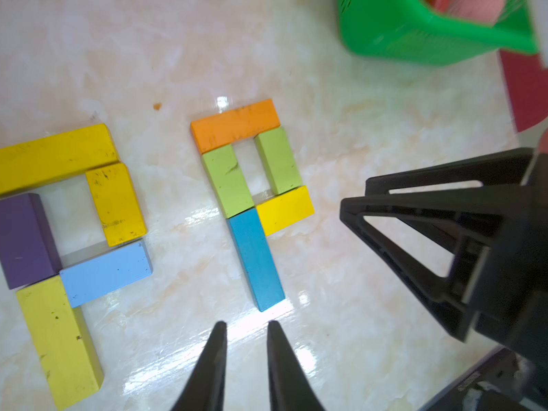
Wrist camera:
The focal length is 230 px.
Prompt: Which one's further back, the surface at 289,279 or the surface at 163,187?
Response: surface at 289,279

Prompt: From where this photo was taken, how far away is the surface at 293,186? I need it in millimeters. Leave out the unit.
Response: 239

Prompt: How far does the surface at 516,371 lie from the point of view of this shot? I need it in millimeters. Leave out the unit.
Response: 369

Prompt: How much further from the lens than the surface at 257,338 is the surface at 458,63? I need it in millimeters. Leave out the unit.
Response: 139

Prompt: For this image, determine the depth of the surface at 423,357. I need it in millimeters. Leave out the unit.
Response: 321

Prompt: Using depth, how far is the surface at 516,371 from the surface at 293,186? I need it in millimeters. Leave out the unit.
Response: 421

